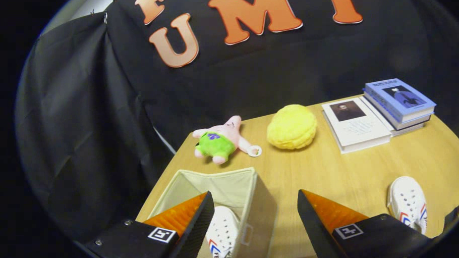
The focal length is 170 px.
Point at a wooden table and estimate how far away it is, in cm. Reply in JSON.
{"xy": [355, 169], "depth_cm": 34.9}
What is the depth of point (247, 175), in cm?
26.4
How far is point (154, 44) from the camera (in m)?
0.669
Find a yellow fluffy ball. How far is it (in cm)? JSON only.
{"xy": [291, 126], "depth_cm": 44.9}
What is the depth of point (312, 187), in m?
0.355
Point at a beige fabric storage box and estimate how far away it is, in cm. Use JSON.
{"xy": [256, 200], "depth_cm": 22.9}
